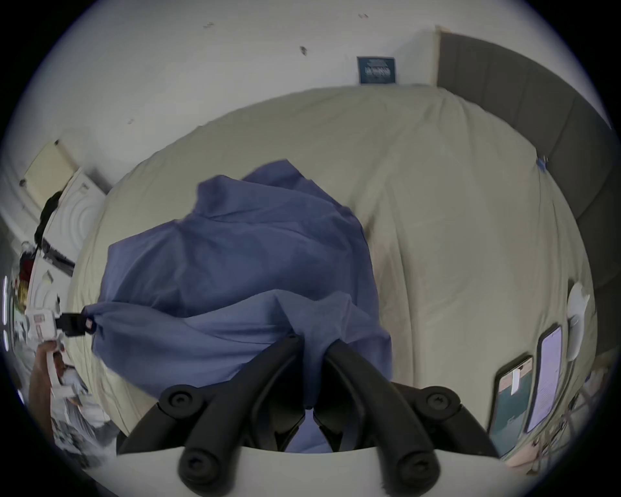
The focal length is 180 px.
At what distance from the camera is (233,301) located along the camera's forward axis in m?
0.190

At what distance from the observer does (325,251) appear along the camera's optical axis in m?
0.188

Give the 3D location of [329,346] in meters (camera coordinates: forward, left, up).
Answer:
(0.080, -0.009, -0.047)

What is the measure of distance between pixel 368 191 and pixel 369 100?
40.0 centimetres

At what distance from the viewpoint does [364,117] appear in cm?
33.5

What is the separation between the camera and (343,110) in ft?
1.233

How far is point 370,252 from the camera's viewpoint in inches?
7.43

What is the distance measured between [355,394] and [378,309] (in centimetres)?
12.2

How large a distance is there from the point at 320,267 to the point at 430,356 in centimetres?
14.4

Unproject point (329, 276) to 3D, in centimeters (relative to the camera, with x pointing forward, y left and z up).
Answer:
(17.6, -1.8, -2.7)

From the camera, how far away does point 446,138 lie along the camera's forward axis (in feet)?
0.833

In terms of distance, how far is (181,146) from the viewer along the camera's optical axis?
542 mm

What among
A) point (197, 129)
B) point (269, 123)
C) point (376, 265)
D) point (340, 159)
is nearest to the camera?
point (376, 265)

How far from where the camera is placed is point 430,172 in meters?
0.222

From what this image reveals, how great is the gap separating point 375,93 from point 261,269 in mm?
632

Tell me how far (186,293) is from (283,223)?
16.0cm

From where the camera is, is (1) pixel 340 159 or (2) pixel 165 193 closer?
(1) pixel 340 159

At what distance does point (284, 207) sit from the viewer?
0.216m

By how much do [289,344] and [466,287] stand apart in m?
0.191

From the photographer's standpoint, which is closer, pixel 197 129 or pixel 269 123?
pixel 269 123

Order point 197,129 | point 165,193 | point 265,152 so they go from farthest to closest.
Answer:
point 197,129
point 165,193
point 265,152

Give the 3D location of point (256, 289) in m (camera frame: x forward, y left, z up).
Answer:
(0.189, 0.058, -0.044)

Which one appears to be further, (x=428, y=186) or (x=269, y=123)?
(x=269, y=123)
